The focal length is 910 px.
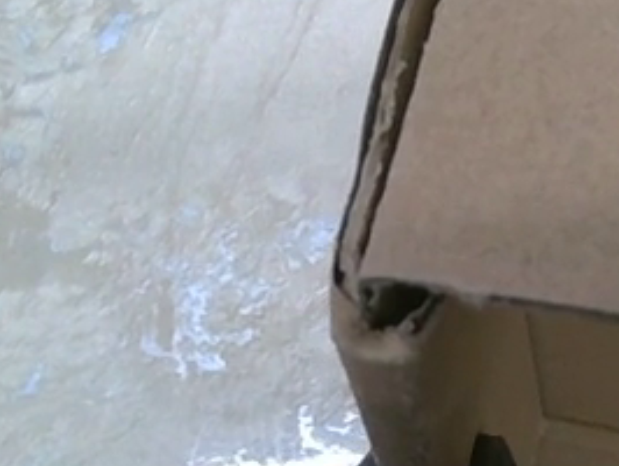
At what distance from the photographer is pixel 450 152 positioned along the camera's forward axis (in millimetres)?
78

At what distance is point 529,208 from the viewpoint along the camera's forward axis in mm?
74

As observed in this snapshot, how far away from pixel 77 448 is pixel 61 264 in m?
0.058

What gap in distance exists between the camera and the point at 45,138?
31.8 centimetres

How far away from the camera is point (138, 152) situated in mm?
310

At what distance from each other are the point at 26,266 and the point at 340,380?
0.350 feet

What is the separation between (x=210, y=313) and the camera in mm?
289

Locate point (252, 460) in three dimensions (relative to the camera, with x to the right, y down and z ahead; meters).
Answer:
(-0.016, 0.067, 0.272)

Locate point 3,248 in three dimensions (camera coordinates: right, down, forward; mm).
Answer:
(-94, 6, 310)

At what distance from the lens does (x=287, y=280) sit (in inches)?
11.28

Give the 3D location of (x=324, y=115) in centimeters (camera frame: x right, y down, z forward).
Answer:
(0.6, -3.7, 30.0)

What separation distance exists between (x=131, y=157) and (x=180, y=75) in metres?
0.031

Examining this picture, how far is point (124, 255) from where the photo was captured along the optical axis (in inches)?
11.82

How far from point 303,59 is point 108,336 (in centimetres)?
10.7

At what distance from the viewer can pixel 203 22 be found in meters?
0.319

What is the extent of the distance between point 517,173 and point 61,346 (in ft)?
0.793

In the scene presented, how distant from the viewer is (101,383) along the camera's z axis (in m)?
0.289

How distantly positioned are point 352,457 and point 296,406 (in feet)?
0.075
